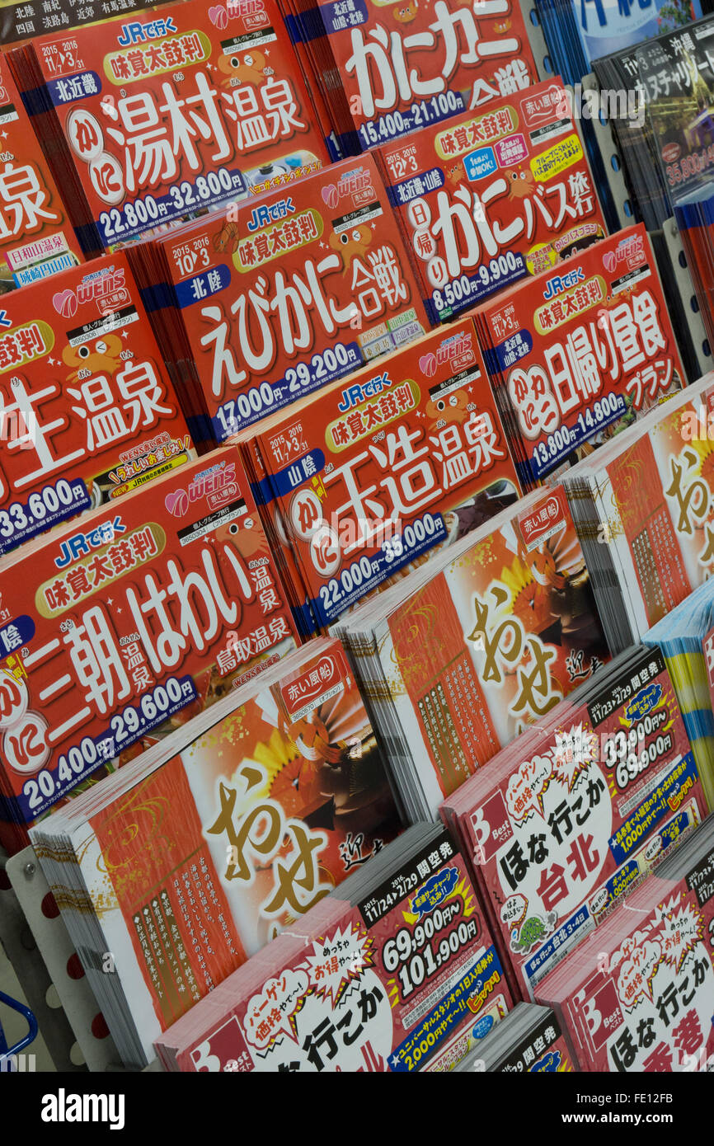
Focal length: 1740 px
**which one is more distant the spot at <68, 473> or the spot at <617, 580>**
the spot at <617, 580>

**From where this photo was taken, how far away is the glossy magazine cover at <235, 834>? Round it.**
approximately 43 inches

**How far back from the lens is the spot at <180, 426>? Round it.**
approximately 46 inches

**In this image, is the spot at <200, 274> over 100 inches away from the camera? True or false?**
false

